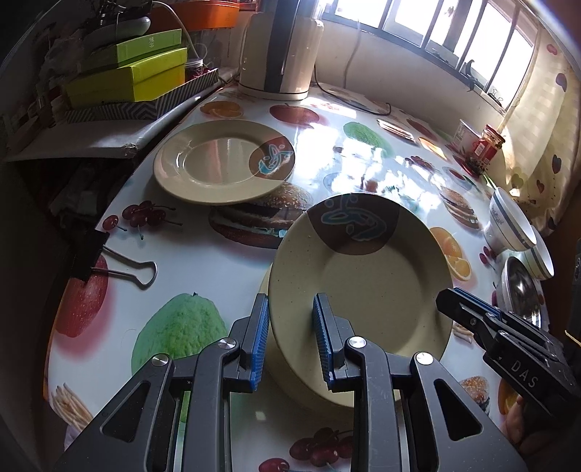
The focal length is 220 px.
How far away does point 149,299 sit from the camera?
136 millimetres

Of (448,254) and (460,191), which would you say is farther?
(460,191)

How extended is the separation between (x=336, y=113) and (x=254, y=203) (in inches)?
11.49

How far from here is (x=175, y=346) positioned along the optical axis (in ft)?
0.404

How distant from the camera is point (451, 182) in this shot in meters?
0.320

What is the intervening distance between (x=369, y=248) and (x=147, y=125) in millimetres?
350

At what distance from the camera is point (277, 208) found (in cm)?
20.2

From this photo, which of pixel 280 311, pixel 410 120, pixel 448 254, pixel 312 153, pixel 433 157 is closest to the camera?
pixel 280 311

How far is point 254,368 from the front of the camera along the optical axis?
0.071 metres

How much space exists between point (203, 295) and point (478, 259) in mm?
328

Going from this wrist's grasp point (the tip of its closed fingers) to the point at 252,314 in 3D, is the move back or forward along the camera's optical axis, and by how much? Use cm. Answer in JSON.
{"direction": "back", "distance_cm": 3.0}

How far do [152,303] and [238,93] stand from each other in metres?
0.394

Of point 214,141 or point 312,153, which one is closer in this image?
point 214,141

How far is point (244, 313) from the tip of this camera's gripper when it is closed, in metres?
0.036

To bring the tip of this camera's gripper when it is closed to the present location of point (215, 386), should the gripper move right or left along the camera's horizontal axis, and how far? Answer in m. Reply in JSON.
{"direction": "left", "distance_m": 0.022}

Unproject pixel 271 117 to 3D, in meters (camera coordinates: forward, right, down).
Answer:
(0.302, -0.027, -0.193)

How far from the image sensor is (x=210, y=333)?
13.3cm

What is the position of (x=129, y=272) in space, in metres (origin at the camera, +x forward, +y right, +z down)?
(0.142, -0.125, 0.023)

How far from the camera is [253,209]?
196 millimetres

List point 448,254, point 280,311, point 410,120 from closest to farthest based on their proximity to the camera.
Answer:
1. point 280,311
2. point 448,254
3. point 410,120

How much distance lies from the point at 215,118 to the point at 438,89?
0.667 metres

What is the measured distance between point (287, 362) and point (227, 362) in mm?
44

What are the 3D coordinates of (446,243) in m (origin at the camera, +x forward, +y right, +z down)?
(0.223, 0.191, -0.001)

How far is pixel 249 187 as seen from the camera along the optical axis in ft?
0.630

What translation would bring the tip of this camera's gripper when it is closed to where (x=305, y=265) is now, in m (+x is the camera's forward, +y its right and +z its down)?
(0.003, 0.010, -0.021)

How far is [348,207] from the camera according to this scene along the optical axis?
0.152 metres

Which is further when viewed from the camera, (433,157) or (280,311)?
(433,157)
